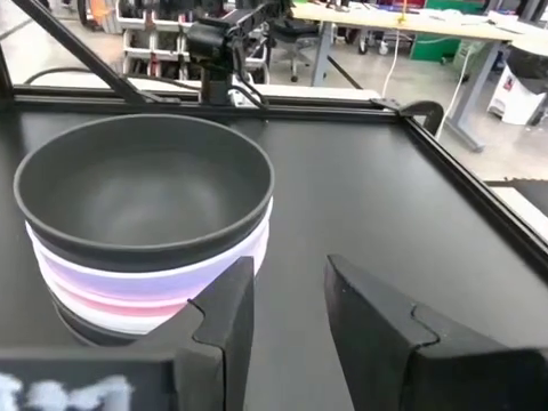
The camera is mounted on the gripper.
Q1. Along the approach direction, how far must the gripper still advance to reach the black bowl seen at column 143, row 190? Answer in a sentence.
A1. Moving straight along its axis, the tool tip reaches the level of the black bowl seen at column 143, row 190 after 176 millimeters.

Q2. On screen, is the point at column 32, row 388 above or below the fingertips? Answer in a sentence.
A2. The point at column 32, row 388 appears below the fingertips in the photo.

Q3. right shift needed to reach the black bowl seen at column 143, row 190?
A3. No

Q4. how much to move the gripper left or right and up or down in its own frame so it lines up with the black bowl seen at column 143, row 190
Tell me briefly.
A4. Move the gripper 97 millimeters left and 33 millimeters down.

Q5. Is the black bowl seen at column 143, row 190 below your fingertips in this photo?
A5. No.

